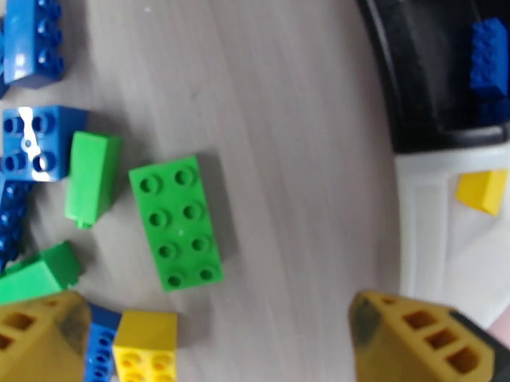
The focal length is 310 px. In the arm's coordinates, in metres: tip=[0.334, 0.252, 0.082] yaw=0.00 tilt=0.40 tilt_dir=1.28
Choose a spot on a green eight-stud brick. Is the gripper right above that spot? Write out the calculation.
Green eight-stud brick: at (175, 224)
Going straight down, the gripper lands at: (214, 255)
Error right in the picture: about -0.017 m
Error up in the picture: about 0.017 m
Picture right, in the arm's axes = (cos(yaw), sin(yaw)) = (cos(0.00), sin(0.00)) = (1.000, 0.000)
Picture up, in the arm's axes = (-sin(yaw), cos(yaw)) = (0.000, 1.000)
Move = error right * picture right + error up * picture up = -0.017 * (1.000, 0.000) + 0.017 * (0.000, 1.000) = (-0.017, 0.017) m
New position = tip + move = (0.334, 0.252) + (-0.017, 0.017) = (0.317, 0.269) m
Length of the move = sqrt((-0.017)^2 + 0.017^2) = 0.024 m
Lined up (within 0.02 m)? 0.024 >= 0.02, so no
